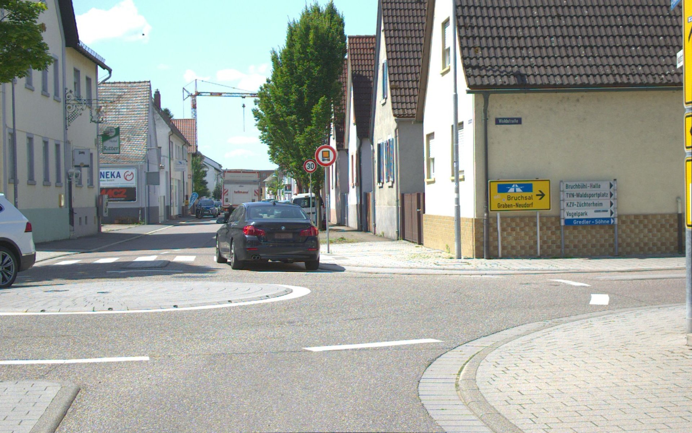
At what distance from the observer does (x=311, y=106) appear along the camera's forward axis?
2134 inches

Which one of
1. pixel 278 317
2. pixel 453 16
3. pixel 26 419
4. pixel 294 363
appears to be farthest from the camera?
pixel 453 16

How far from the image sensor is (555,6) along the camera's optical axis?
29207mm

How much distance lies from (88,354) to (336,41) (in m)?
43.0

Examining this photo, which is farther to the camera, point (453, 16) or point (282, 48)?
point (282, 48)

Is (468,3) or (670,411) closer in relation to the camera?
(670,411)

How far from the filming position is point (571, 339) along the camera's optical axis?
40.8ft

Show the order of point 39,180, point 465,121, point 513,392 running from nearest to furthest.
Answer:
point 513,392 → point 465,121 → point 39,180

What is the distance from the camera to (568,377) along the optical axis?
32.9ft

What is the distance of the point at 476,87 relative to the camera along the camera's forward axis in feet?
94.7

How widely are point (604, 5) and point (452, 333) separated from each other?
17.8m

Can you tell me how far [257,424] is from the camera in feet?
26.6

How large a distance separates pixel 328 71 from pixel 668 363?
4374cm

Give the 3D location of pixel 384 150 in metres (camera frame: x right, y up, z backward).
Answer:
(1.60, 2.43, -48.85)

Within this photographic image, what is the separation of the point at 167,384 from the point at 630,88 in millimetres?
19614

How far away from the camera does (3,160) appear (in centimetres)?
3987

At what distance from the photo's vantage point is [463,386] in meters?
9.84

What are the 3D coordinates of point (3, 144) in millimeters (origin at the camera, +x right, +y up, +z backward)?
(-10998, 2178, -39874)

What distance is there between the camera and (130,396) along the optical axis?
9.28 meters

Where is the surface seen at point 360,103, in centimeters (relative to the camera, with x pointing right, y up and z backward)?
(84, 521, -5989)

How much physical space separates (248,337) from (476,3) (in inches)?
703

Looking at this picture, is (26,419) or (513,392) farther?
(513,392)

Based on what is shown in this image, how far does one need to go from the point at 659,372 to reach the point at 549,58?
61.5 feet
